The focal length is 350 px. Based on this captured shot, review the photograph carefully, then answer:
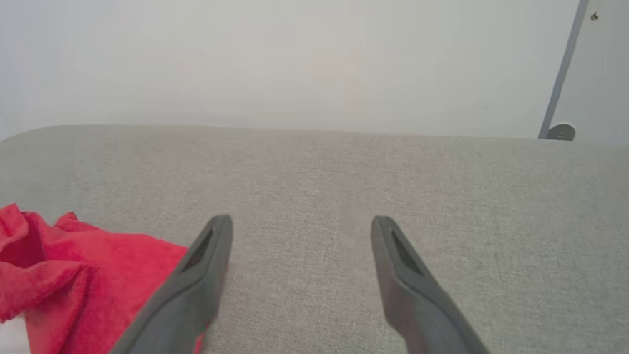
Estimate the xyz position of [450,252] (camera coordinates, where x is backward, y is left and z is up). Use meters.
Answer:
(-0.291, -0.108, -0.061)

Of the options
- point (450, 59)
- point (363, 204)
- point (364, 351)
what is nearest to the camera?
point (364, 351)

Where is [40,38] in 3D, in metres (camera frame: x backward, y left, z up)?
(-0.661, 0.552, 0.279)

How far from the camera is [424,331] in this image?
74 millimetres

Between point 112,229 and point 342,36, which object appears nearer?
point 112,229

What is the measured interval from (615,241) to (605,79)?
42.7cm

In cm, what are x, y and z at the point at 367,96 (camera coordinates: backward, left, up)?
(-64.1, -9.5, 14.6)

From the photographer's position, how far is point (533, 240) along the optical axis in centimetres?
29.8

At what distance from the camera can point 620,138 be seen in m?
0.629

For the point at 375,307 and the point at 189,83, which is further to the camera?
the point at 189,83

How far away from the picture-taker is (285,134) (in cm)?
47.8

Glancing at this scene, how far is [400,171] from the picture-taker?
38.2 centimetres

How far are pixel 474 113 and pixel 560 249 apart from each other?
1.281 feet

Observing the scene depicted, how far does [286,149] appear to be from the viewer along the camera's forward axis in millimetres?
439

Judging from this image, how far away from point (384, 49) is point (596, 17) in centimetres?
31.3

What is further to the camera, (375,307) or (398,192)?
(398,192)

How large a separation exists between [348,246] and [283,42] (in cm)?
42.7

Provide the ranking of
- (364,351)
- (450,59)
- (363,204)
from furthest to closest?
(450,59), (363,204), (364,351)

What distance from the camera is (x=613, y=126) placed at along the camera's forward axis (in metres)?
0.628

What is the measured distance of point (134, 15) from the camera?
609 millimetres

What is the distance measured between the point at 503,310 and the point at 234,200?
0.248 m

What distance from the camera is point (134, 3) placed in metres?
0.596

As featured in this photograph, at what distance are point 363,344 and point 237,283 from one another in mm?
106
